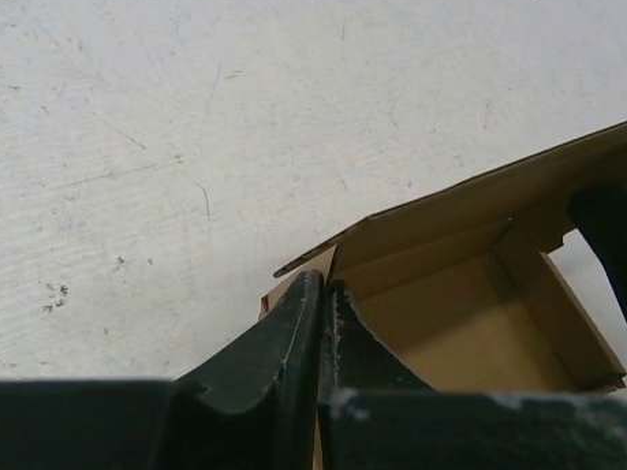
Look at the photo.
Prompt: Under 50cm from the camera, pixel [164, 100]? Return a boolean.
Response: true

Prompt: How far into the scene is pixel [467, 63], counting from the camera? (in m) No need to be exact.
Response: 0.33

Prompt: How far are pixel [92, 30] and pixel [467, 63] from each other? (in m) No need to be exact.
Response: 0.22

